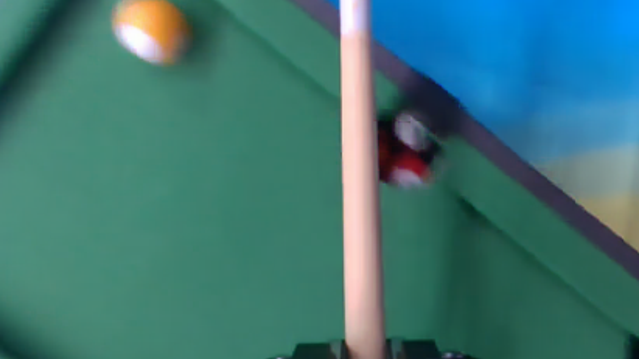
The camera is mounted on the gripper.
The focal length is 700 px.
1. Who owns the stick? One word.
Unknown
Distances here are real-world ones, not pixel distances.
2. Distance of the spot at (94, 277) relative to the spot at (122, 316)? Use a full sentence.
The vector from the spot at (122, 316) to the spot at (94, 277) has a length of 21 mm.
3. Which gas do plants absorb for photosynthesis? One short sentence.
Plants absorb carbon dioxide for photosynthesis.
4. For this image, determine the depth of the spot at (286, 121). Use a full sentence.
Judging by eye, the spot at (286, 121) is 303 mm from the camera.
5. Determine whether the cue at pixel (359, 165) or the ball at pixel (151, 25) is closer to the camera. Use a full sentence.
In the depth comparison of the cue at pixel (359, 165) and the ball at pixel (151, 25), the closer one is the cue.
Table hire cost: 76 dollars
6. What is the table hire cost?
The table hire cost is 76 dollars.
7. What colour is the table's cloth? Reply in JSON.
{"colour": "green"}
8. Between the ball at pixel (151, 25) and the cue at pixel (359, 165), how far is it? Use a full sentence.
distance from the cue at pixel (359, 165) to the ball at pixel (151, 25) is roughly 142 mm
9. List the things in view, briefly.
Pool table, cue, balls, gripper
